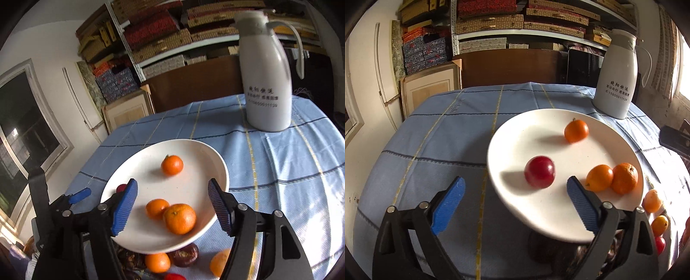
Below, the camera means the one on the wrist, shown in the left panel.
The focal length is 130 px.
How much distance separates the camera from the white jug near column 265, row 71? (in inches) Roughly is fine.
Roughly 8 inches.
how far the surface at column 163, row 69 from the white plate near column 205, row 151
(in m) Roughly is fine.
They're about 1.05 metres apart.
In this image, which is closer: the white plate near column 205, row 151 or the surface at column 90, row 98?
The white plate near column 205, row 151 is in front.
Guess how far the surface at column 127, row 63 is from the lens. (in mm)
Close to 1175 millimetres.
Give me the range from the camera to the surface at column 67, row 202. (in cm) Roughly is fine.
The surface at column 67, row 202 sits about 18 centimetres away.
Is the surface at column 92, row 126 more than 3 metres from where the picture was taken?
no
